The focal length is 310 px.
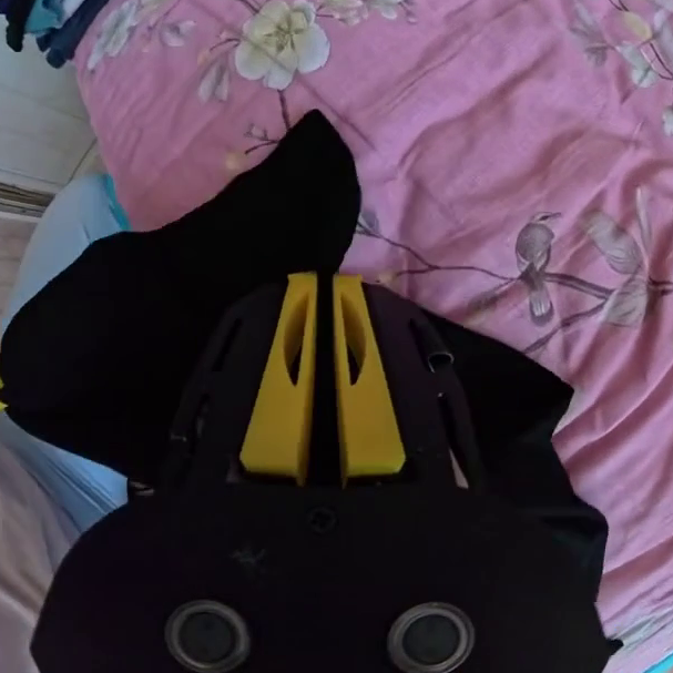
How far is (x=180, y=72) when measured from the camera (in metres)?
0.20

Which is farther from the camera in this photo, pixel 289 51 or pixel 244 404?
pixel 289 51

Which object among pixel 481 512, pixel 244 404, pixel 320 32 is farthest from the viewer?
pixel 320 32

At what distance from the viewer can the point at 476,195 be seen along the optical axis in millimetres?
167

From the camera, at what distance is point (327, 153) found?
0.18 meters

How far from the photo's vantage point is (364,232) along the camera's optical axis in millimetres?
191

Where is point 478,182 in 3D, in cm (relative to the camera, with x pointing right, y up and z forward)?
(8.9, 9.1, 16.5)

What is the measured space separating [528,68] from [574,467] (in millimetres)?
277

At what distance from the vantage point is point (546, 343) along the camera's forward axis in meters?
0.17

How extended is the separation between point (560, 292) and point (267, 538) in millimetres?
198

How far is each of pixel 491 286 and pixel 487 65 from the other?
15.4cm

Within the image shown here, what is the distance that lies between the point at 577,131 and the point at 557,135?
18 millimetres

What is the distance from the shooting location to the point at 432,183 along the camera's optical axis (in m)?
0.17

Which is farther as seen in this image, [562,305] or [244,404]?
[562,305]

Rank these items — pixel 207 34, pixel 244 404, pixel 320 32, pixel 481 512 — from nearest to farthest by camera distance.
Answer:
pixel 481 512 < pixel 244 404 < pixel 320 32 < pixel 207 34

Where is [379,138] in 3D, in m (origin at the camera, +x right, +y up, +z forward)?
(0.030, 0.126, 0.174)

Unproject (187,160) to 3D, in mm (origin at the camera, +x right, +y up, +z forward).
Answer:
(-128, 146, 219)

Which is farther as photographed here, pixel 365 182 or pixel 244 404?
pixel 365 182

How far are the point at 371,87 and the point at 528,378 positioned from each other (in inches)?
8.51

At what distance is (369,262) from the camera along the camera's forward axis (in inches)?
7.62

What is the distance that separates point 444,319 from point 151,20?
0.45 m

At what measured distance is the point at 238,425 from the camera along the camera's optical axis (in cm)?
7.0

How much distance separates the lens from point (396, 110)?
0.547 ft
